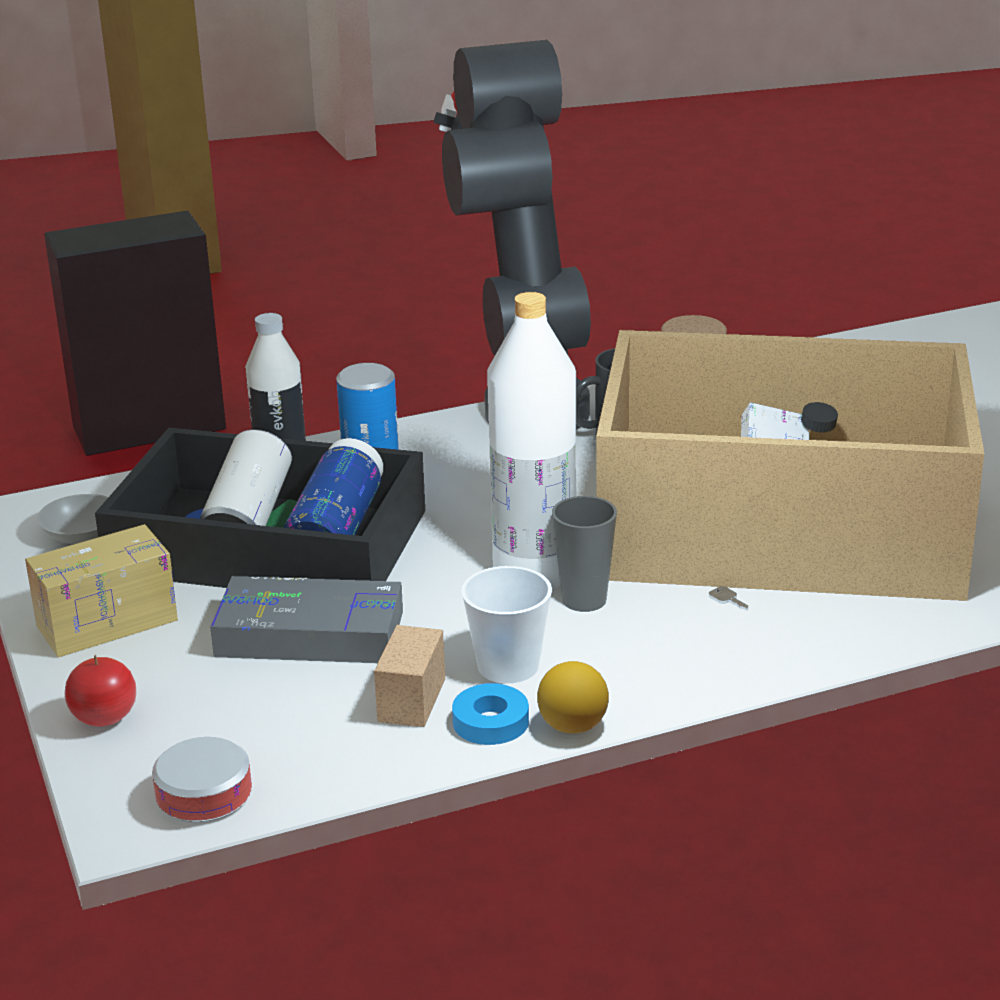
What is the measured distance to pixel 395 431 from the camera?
2.161 meters

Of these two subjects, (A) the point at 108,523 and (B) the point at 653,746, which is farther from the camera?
(A) the point at 108,523

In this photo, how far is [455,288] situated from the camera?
4243mm

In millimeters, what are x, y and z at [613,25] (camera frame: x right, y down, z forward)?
(320, -1338, 5298)

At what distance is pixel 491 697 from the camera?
5.772 feet

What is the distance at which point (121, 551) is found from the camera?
1882 millimetres

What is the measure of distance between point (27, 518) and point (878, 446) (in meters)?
0.943

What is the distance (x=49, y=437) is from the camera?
3643mm

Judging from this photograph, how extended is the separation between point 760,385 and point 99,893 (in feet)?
3.079

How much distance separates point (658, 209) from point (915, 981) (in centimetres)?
268.8

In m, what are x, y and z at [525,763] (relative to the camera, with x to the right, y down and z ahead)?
(0.023, 0.238, 1.697)

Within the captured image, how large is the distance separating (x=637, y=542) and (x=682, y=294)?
2316 millimetres

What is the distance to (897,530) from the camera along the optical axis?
1.888 metres

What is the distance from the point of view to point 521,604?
1.836m

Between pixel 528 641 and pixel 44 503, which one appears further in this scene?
pixel 44 503

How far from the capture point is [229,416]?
145.87 inches

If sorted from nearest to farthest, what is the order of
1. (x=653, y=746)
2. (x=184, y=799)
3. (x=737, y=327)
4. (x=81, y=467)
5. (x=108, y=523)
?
(x=184, y=799) < (x=653, y=746) < (x=108, y=523) < (x=81, y=467) < (x=737, y=327)
